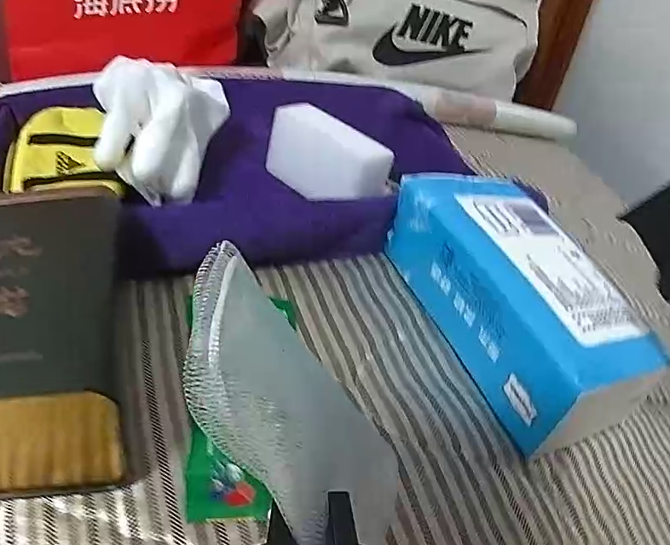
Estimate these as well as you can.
What distance separates the yellow pouch from the camera?
266 mm

Check whether the camera can see a blue tissue pack.
yep

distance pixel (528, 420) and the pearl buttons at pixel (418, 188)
not in this picture

Where in the image do you see a white block, and how far from the camera (in mm)?
(329, 153), 319 mm

